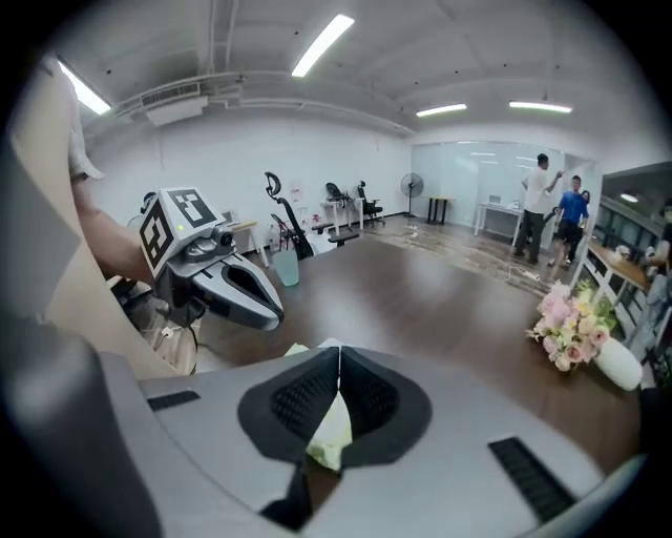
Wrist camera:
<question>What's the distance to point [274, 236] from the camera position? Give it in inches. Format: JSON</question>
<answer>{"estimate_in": 120.8}</answer>
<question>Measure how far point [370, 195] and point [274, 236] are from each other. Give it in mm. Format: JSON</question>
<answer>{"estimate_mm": 2825}</answer>
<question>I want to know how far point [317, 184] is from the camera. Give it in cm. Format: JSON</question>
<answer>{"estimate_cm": 331.1}</answer>
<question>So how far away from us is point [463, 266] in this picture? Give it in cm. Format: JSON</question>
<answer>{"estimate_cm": 193.3}</answer>
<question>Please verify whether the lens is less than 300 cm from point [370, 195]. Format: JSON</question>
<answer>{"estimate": false}</answer>
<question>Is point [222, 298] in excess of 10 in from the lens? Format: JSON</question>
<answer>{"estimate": false}</answer>
